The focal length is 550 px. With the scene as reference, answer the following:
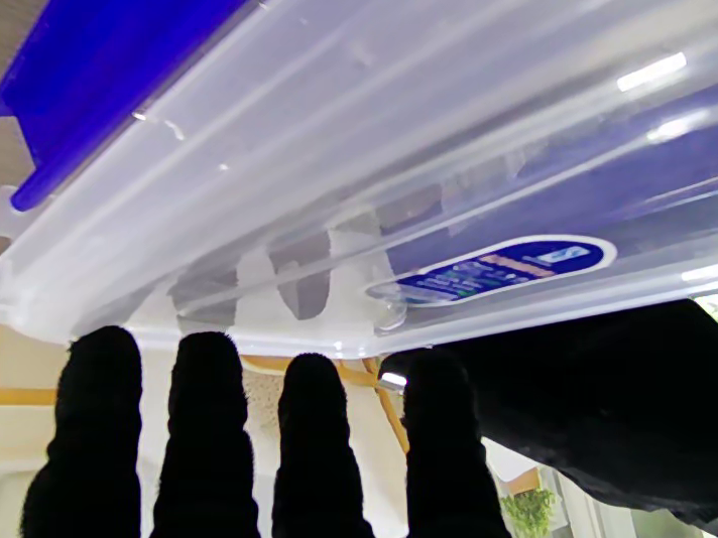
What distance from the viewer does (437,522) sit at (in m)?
0.093

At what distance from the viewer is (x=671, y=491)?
0.631ft

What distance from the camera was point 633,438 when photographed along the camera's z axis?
0.639 ft

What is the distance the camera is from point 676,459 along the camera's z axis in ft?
0.627

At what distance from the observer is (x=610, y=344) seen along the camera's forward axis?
0.210 meters

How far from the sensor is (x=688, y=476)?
19.0 cm

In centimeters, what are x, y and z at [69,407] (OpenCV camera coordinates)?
(-4.7, 2.2, 8.4)

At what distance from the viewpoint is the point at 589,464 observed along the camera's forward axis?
0.654 feet

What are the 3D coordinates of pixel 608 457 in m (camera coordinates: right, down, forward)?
(0.082, 0.063, 0.197)

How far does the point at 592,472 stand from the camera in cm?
20.0

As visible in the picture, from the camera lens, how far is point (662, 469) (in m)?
0.192
